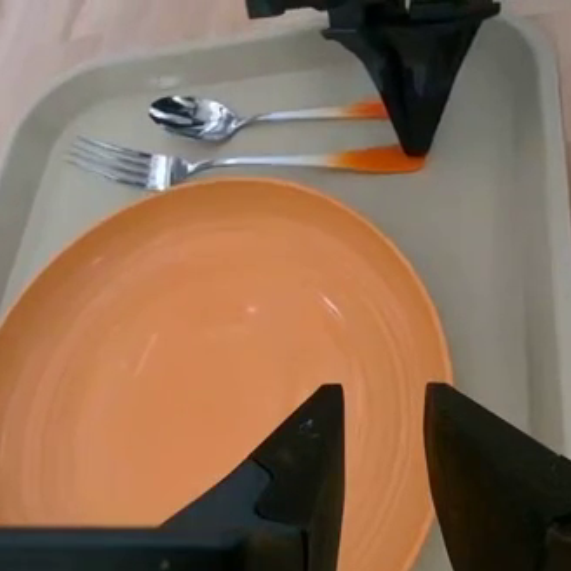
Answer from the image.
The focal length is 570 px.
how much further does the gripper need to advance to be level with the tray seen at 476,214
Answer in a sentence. Projected onto the approach axis, the distance from the fingertips to the tray seen at 476,214 comes to 21 cm.
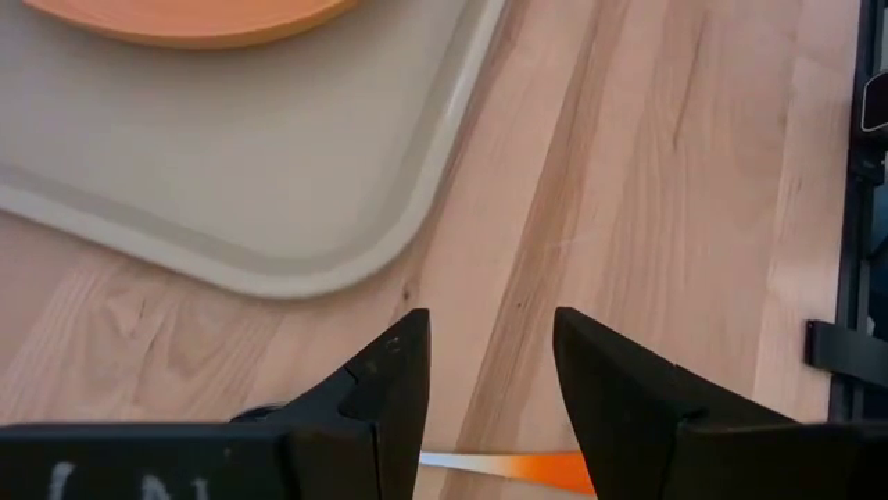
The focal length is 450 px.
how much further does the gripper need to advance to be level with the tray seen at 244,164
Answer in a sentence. Projected onto the approach axis, the distance from the fingertips to the tray seen at 244,164 comes to 12 cm.
